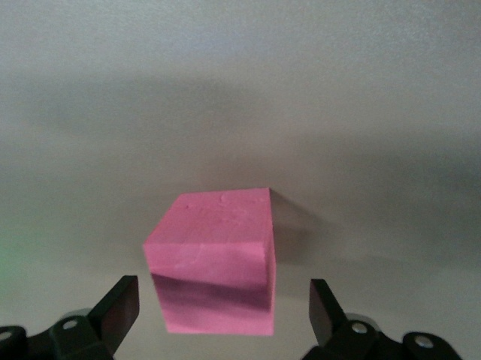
Operator: Would the jaws have to travel up or down in the wrist-cam image to be aimed directly at the pink cube?
Robot: Direction: up.
